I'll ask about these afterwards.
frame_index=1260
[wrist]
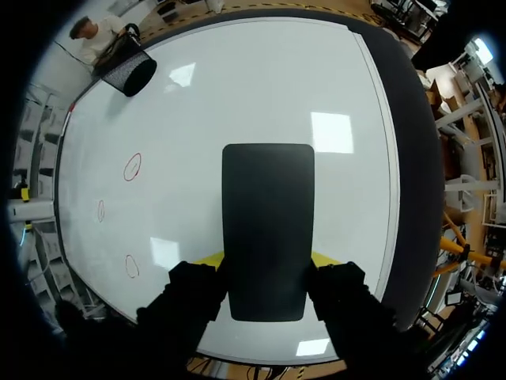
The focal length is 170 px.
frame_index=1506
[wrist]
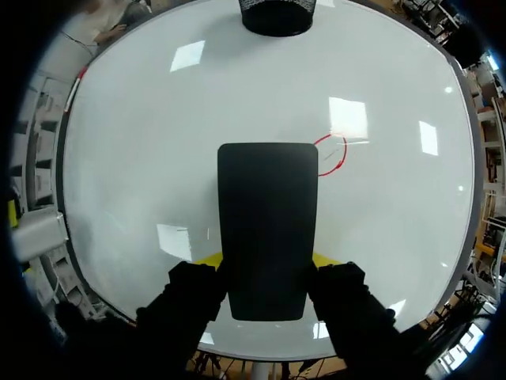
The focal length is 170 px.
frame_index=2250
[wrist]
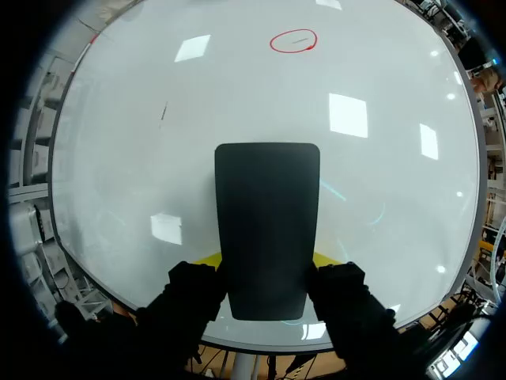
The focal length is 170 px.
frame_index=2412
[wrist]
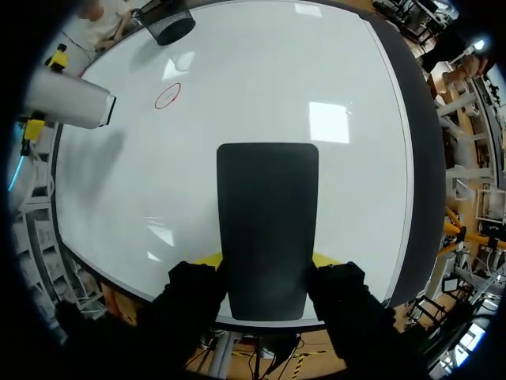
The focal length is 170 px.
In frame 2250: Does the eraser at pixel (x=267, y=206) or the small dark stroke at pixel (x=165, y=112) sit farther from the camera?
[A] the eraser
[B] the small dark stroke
B
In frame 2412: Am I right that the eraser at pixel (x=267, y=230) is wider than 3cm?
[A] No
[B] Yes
B
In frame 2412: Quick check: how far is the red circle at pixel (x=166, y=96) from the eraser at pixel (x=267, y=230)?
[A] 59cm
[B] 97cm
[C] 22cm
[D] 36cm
C
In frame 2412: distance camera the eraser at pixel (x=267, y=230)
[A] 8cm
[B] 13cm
A
